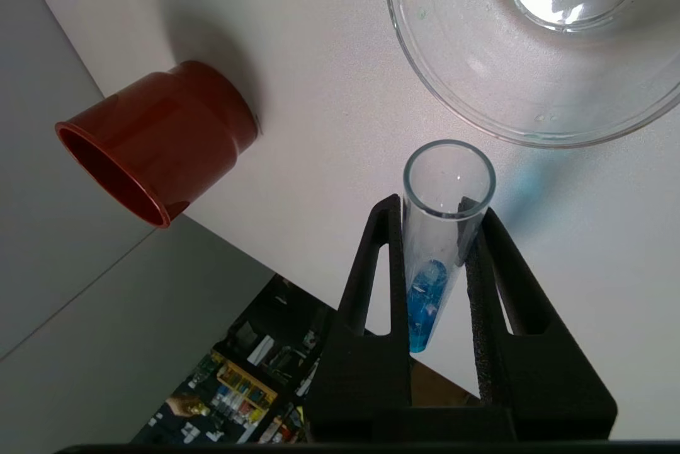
1. How far into the scene is the red cup, counting from the camera?
236 mm
2. Compute the real length of the red cup.
115 mm
